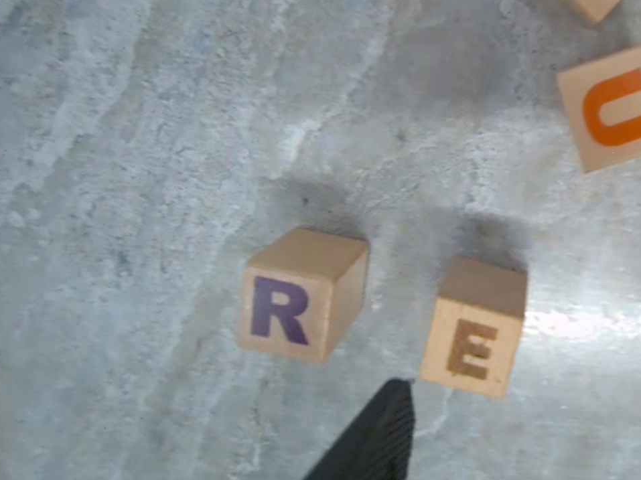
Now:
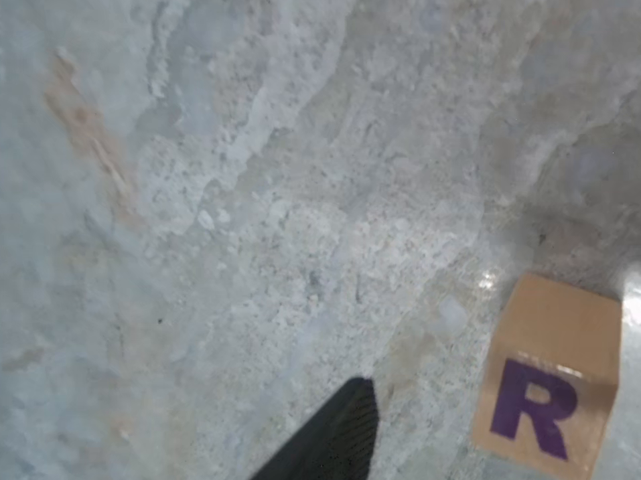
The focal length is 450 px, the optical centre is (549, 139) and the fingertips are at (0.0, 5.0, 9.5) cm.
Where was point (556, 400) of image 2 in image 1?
[293, 301]
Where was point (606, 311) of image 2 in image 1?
[349, 244]
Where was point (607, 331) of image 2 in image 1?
[344, 255]
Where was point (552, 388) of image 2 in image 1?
[290, 292]
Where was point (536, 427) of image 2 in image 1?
[282, 324]
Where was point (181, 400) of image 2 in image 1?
out of view
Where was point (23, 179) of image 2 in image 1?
out of view
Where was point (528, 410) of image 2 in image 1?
[276, 313]
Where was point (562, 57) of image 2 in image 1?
[302, 68]
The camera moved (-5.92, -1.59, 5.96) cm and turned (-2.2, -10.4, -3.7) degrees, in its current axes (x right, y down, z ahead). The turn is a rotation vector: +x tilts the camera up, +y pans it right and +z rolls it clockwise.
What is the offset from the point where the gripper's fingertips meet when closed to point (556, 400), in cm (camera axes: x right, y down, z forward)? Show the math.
Same point in image 1: (293, 301)
Lens distortion: small
Without the rotation = (293, 301) rotated by (2.2, 10.4, 3.7) degrees = (386, 257)
Parallax in x = 386 − 556 = -170 px
Pixels from centre = 386 − 549 = -163 px
Depth = (focal length × move right − pixels from centre × move ahead) ÷ parallax = (450 × (-5.92) − (-163) × 5.96) ÷ (-170) = (-2664 − (-971.48)) ÷ (-170) = -1692.52 ÷ (-170) = 10.0 cm
Right of the camera ≈ 0.1 cm
Down from the camera ≈ 5.4 cm
Offset = (right, down, depth) − fingertips = (0.1, 5.4, 10.0) − (0.0, 5.0, 9.5) = (0.1, 0.4, 0.5) cm
Would closing now pinch that exact spot? yes
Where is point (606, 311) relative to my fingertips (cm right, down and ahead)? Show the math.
Same point in image 1: (349, 244)
Lens distortion: small
Without the rotation = (349, 244) rotated by (2.2, 10.4, 3.7) degrees = (436, 210)
Parallax in x = 436 − 606 = -170 px
Pixels from centre = 436 − 549 = -113 px
Depth = (focal length × move right − pixels from centre × move ahead) ÷ parallax = (450 × (-5.92) − (-113) × 5.96) ÷ (-170) = (-2664 − (-673.48)) ÷ (-170) = -1990.52 ÷ (-170) = 11.7 cm
Right of the camera ≈ 1.5 cm
Down from the camera ≈ 4.2 cm
Offset = (right, down, depth) − fingertips = (1.5, 4.2, 11.7) − (0.0, 5.0, 9.5) = (1.5, -0.8, 2.2) cm
Would closing now pinch that exact spot? no
